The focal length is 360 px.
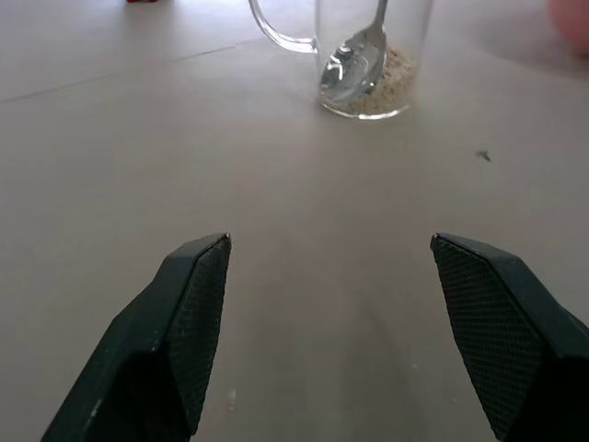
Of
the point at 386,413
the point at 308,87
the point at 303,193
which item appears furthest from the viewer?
the point at 308,87

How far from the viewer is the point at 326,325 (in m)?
0.109

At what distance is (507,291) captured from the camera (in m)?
0.067

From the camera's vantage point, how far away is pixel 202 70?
0.773ft

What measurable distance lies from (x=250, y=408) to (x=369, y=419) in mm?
30

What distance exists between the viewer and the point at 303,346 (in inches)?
4.09

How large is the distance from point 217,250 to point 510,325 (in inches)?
2.54

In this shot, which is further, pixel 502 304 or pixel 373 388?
pixel 373 388

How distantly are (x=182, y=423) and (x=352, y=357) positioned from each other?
52 mm

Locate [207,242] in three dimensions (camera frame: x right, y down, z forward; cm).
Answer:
(-2.4, 0.4, 9.1)

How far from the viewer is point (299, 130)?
0.188 m

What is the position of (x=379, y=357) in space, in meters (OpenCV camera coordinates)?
(0.021, 0.037, 0.101)

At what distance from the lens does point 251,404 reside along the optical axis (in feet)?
0.296

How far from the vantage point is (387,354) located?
0.334 ft

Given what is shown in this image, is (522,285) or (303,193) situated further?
(303,193)

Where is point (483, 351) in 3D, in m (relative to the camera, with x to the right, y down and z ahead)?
(0.036, 0.025, 0.073)

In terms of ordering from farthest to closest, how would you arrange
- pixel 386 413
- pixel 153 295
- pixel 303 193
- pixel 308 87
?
pixel 308 87 > pixel 303 193 > pixel 386 413 > pixel 153 295

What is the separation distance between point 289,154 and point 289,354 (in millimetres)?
101

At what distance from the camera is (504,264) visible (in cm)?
7.4

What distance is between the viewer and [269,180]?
0.529 ft

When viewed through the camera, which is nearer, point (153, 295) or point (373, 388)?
point (153, 295)

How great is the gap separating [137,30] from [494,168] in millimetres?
283

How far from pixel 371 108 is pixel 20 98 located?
0.210m
